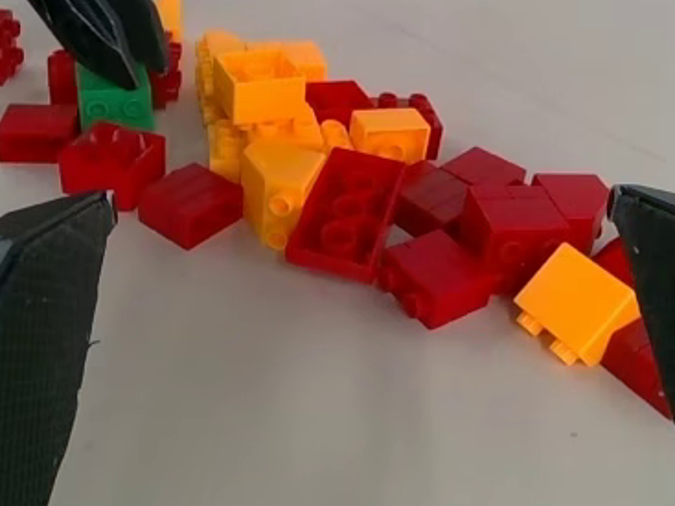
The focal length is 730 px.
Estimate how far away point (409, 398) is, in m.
0.226
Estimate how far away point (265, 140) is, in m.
0.299
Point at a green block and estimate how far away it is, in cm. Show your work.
Location: (114, 98)
Edge pixels: (78, 96), (151, 96)
Span in the image = 151 − 78 = 73 px
Actual span ≈ 3.1 cm
Depth = focal length × actual span ÷ span in the image = 730 × 3.1 ÷ 73 = 31.0 cm
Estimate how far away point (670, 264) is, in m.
0.087
